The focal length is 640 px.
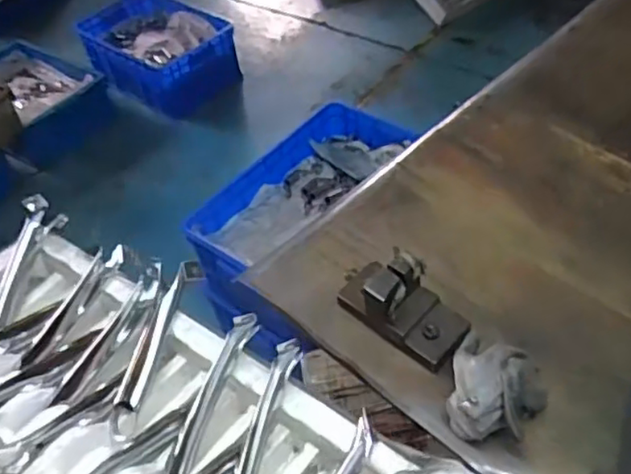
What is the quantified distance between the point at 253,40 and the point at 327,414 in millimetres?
2387

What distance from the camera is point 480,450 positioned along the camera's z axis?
58.2cm

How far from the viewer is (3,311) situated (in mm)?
725

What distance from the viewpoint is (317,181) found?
1.527 meters

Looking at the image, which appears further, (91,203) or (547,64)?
(91,203)

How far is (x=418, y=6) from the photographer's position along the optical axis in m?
2.670

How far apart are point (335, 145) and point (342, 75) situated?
908 millimetres

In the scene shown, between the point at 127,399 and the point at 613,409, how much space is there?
0.455 metres

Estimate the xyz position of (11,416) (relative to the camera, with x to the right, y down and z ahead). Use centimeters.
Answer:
(-27.8, 16.4, 60.4)

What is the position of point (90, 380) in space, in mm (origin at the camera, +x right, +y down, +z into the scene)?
(-223, 142, 650)

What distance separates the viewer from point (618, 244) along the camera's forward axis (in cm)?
74.7

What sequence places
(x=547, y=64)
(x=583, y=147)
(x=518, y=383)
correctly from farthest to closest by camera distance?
(x=547, y=64) → (x=583, y=147) → (x=518, y=383)

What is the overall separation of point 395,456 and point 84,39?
2492 mm

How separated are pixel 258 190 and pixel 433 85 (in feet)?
3.516

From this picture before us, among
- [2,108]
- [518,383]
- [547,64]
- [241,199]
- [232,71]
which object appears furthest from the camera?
[232,71]

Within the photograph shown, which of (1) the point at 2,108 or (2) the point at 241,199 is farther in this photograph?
(1) the point at 2,108

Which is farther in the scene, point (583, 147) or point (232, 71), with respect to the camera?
point (232, 71)

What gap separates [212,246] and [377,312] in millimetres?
807

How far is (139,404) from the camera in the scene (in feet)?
2.049

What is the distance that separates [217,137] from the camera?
239.4 centimetres

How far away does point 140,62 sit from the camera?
247.3cm

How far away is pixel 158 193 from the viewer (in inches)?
79.74

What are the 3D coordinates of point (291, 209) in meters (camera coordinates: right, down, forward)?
(-0.054, -0.064, 1.476)
